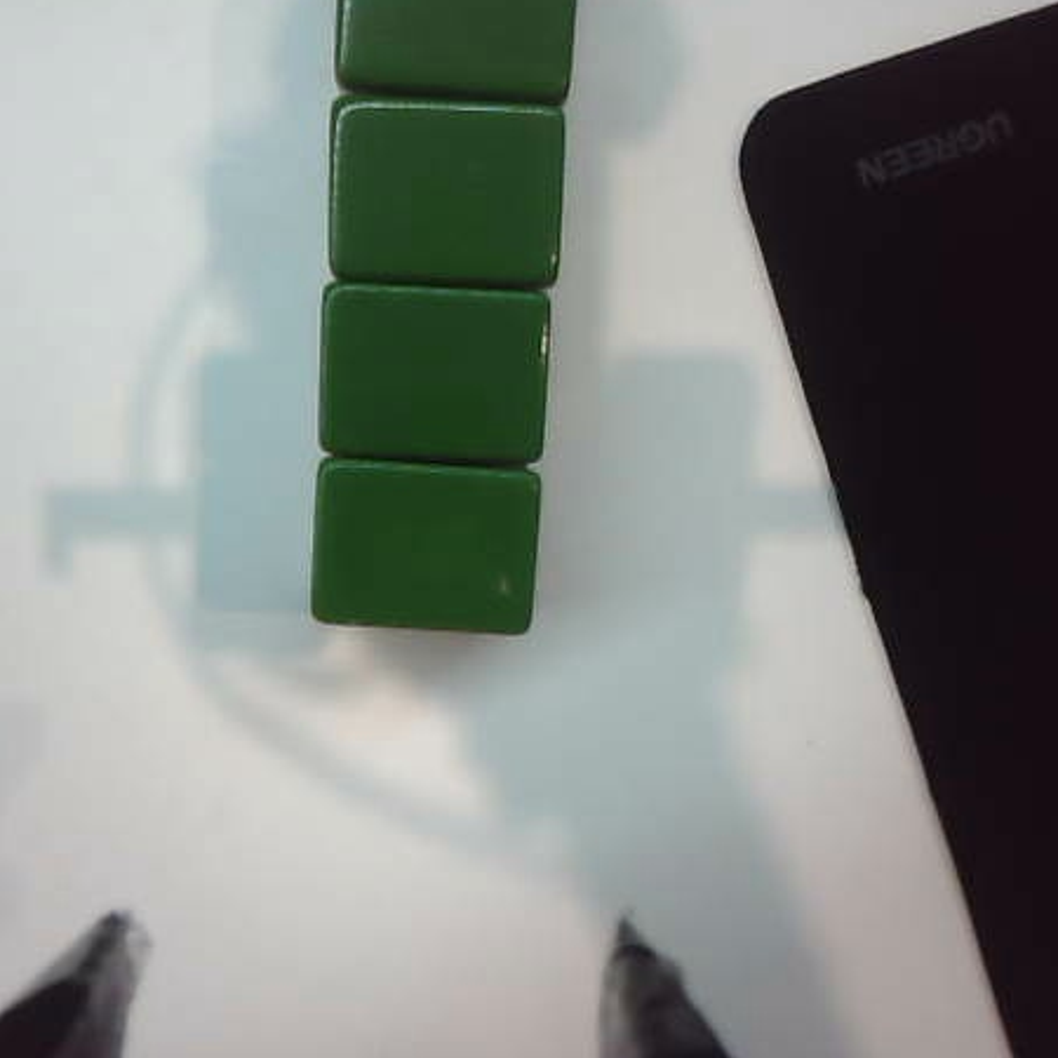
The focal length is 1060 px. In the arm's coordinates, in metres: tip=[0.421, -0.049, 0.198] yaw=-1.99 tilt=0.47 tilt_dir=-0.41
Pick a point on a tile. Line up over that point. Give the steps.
Tile: at (419, 544)
Spot straight below the gripper: (434, 674)
Offset right in the image ~ -0.003 m
Offset up in the image ~ 0.033 m
Image right, in the arm's axes = (cos(yaw), sin(yaw)) = (cos(-1.99), sin(-1.99)) = (-0.407, -0.913)
Image up, in the arm's axes = (-sin(yaw), cos(yaw)) = (0.913, -0.407)
Move = offset right * image right + offset up * image up = -0.003 * (-0.407, -0.913) + 0.033 * (0.913, -0.407) = (0.031, -0.011) m
New position = tip + move = (0.421, -0.049) + (0.031, -0.011) = (0.452, -0.060) m
Length of the move = sqrt(0.031**2 + (-0.011)**2) = 0.033 m
Lined up already (within 0.02 m)? 0.033 >= 0.02, so no
